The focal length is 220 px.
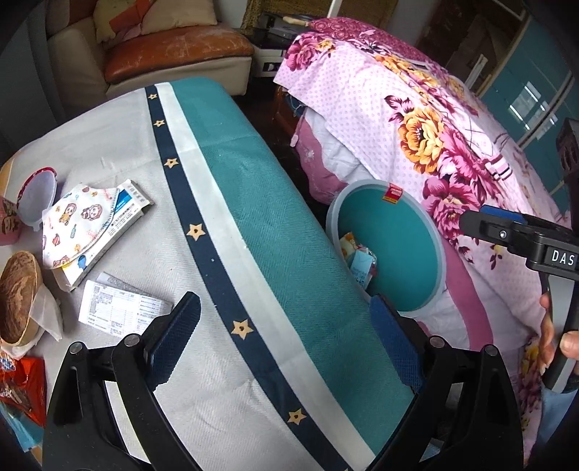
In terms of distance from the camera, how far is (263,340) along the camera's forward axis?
0.16 meters

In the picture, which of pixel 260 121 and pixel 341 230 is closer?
pixel 341 230

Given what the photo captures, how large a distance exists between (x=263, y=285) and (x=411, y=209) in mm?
332

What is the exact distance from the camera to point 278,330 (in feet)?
0.54

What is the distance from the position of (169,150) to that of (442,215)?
0.43 m

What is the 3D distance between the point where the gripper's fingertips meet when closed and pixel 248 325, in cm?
5.3

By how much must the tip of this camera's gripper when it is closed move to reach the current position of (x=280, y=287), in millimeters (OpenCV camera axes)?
(-2, 8, 50)

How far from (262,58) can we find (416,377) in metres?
1.38

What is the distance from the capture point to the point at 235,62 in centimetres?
71.1

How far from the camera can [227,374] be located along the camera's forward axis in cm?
14.0

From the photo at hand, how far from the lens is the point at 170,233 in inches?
7.01

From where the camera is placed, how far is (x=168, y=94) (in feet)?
0.88

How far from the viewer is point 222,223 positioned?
194 millimetres

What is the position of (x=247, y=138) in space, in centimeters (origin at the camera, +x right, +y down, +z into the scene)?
(-4.4, -11.8, 25.0)

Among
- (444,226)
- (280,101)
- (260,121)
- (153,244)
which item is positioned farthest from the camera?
(260,121)

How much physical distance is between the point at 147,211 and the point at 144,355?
0.16 meters

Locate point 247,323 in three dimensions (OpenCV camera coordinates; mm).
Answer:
(-28, 68, 161)

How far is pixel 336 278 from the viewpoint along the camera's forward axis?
0.20 m

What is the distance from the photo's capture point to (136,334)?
0.07 metres

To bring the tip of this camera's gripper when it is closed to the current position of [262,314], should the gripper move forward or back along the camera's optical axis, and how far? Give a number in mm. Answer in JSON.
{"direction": "forward", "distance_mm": 36}

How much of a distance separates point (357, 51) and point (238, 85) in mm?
654

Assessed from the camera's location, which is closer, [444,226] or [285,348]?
[285,348]

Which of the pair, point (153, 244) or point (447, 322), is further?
point (447, 322)

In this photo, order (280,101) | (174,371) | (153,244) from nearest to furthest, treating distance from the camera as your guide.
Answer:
1. (174,371)
2. (153,244)
3. (280,101)

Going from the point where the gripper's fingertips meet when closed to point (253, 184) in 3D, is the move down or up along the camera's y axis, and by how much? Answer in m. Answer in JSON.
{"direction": "up", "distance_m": 0.086}

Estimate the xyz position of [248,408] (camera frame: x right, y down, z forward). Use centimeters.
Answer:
(-2.7, 13.3, 13.1)

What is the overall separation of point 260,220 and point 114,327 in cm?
16.0
